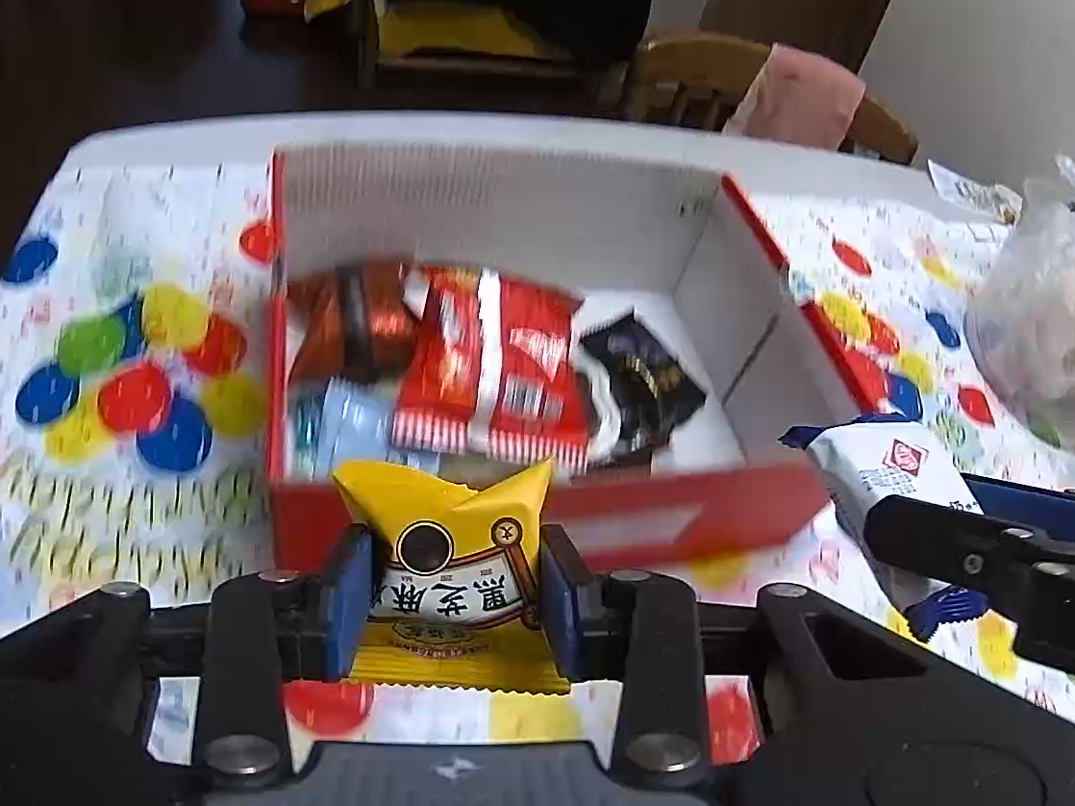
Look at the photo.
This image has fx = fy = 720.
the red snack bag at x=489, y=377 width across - 7.9 centimetres.
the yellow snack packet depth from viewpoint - 13.7 centimetres.
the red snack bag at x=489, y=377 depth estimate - 33.5 centimetres.
